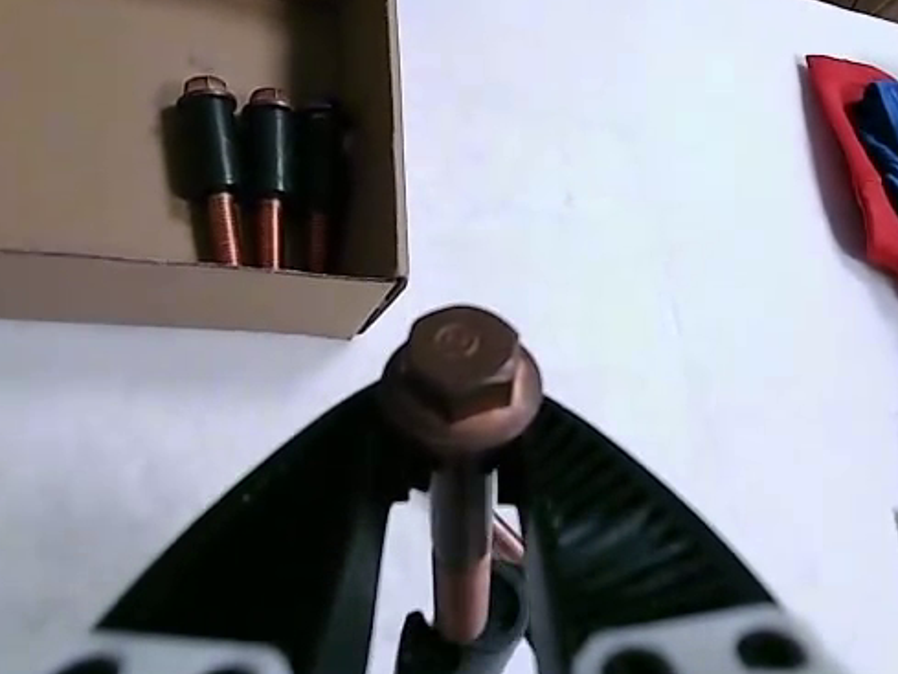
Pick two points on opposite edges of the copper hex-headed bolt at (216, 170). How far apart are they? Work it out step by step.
True size: about 2.0 cm
Edges: (186, 172), (239, 169)
Size in the image = sqrt((239 - 186)^2 + (172 - 169)^2) = 53 px
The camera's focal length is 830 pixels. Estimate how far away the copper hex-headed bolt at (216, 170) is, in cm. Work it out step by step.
Depth = focal length * true size / size in the image = 830 * 2.0 / 53 = 31.3 cm
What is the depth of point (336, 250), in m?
0.324
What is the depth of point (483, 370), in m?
0.114
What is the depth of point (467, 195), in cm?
37.4
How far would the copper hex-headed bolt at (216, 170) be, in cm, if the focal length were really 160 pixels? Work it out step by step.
Depth = focal length * true size / size in the image = 160 * 2.0 / 53 = 6.0 cm
